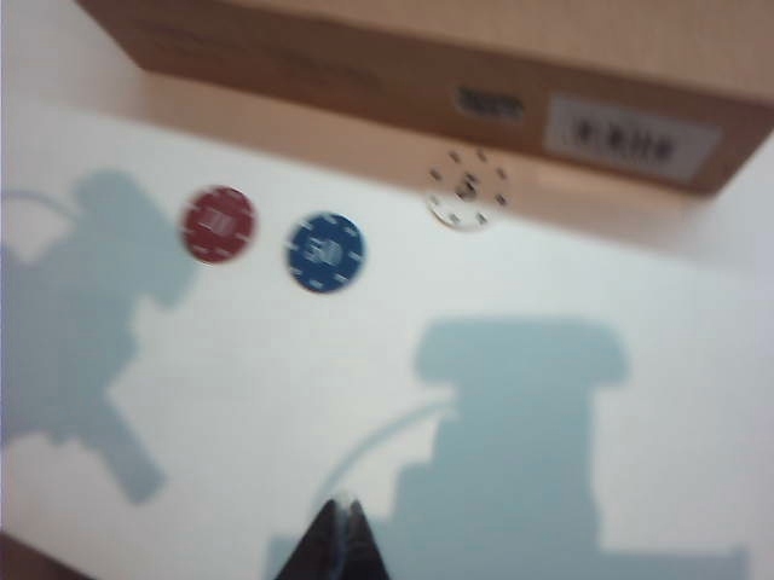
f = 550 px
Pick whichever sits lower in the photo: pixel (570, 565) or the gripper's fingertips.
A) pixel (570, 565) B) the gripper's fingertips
A
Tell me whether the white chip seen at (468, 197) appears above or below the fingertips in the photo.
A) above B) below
A
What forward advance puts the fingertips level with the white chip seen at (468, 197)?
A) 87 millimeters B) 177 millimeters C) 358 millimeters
B
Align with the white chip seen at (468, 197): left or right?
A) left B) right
B
